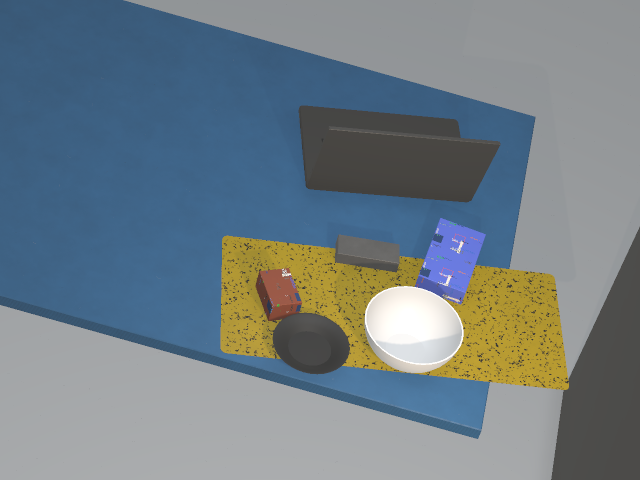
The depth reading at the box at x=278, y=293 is 3.75 meters.
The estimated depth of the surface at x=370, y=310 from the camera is 3.75 meters.
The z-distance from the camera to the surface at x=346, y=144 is 3.88 meters.
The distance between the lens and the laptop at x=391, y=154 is 3.91 meters.
